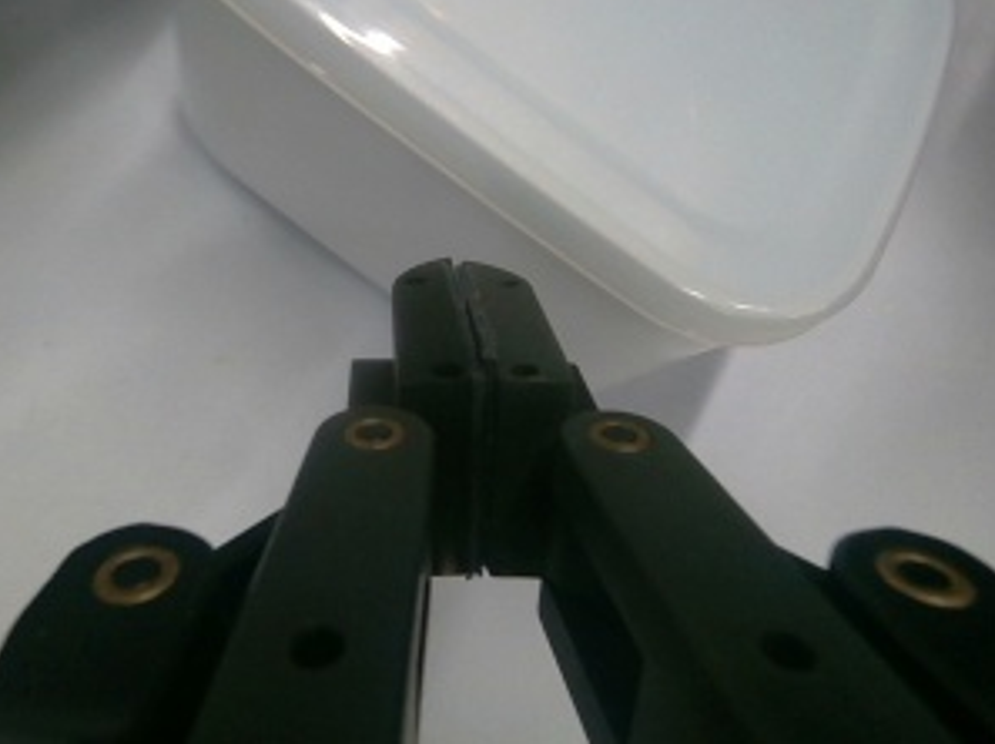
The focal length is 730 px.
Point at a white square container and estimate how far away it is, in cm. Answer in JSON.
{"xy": [614, 115], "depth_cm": 10.6}
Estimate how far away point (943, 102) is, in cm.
23.8
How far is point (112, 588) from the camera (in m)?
0.058
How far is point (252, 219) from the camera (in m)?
0.154
